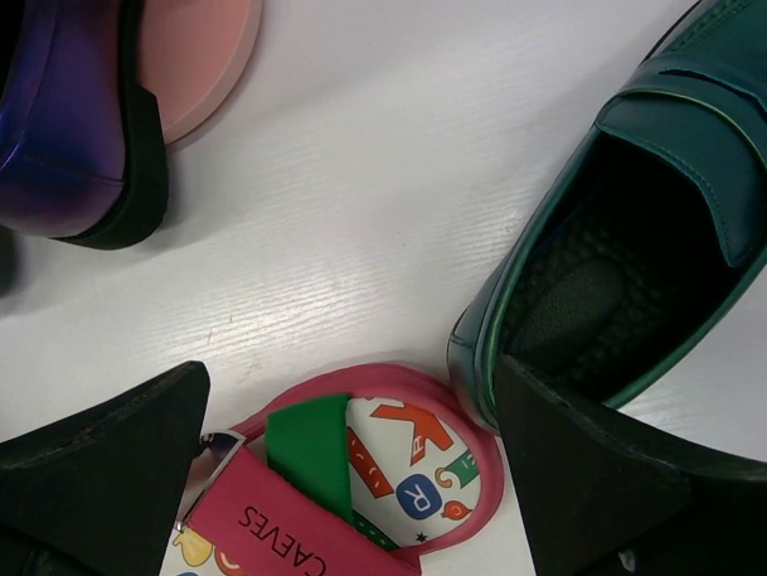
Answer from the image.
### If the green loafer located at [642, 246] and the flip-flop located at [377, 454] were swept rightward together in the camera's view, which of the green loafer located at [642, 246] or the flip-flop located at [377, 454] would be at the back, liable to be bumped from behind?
The flip-flop

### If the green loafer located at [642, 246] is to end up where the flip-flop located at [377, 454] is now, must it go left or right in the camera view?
Left

